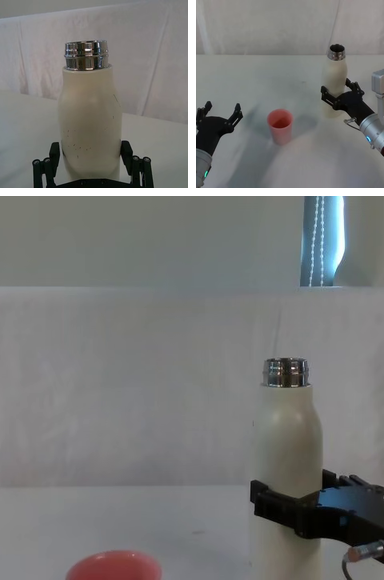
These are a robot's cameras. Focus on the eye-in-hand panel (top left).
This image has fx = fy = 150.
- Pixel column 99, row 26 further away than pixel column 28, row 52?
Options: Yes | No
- No
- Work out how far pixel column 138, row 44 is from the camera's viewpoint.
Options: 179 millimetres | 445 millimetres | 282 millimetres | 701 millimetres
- 445 millimetres
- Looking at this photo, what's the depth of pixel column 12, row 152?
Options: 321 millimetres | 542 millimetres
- 321 millimetres
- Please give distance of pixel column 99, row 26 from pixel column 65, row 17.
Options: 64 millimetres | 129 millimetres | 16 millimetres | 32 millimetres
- 129 millimetres
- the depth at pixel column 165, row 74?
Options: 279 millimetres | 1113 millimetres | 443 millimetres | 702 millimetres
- 443 millimetres
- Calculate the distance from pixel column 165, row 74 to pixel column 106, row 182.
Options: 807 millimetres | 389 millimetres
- 389 millimetres
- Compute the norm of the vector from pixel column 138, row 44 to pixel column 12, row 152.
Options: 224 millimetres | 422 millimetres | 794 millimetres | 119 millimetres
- 422 millimetres
